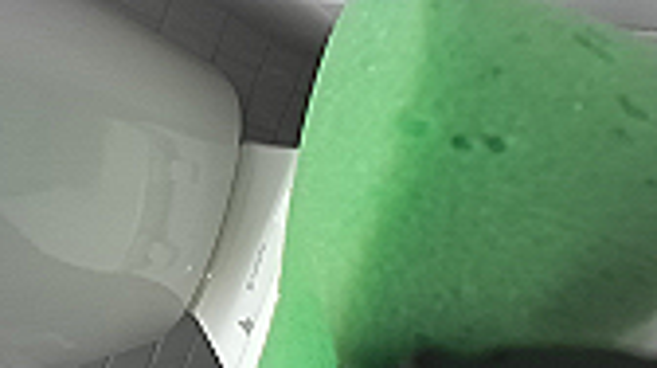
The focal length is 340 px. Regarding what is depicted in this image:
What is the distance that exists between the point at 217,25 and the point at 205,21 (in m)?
0.018

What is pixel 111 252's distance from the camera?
0.303 metres

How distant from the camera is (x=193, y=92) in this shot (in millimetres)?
341

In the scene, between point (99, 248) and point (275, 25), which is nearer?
point (99, 248)

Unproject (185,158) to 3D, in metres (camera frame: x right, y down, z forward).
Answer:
(-0.130, -0.028, 0.333)

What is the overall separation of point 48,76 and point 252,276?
0.775 ft

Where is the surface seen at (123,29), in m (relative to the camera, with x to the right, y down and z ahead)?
(-0.173, -0.139, 0.299)

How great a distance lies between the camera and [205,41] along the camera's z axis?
0.478 m

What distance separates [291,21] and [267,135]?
22.6cm

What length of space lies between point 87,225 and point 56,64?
12.6 cm

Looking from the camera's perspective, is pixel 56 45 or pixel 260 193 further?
pixel 260 193

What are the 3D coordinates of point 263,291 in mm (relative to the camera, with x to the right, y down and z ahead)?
(-53, 100, 327)

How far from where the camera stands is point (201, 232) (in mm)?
362

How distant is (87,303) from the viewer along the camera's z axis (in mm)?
308

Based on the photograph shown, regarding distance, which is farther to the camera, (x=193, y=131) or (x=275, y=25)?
(x=275, y=25)

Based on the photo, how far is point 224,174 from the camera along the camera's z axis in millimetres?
366

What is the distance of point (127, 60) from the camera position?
0.954 feet

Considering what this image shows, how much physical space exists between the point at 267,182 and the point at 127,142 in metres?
0.133

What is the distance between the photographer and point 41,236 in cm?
26.1

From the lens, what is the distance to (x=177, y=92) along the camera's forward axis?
1.072 ft

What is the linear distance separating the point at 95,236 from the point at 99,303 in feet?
0.238

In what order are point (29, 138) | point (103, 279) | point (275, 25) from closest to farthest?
1. point (29, 138)
2. point (103, 279)
3. point (275, 25)

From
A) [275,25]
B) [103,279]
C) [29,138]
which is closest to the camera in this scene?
[29,138]
